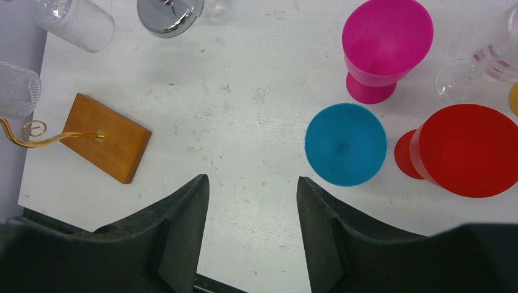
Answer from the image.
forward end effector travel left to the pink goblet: 17.3 centimeters
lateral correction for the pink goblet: right
